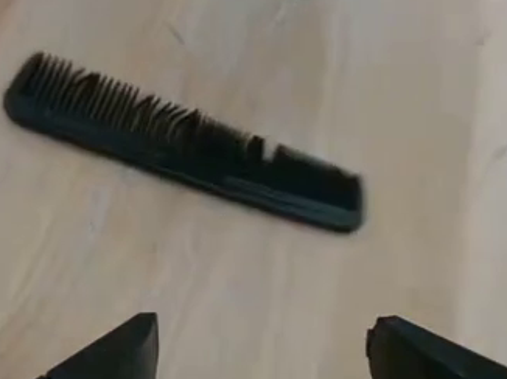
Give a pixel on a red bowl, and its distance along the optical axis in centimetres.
not visible
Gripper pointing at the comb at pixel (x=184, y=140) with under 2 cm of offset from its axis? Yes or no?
no
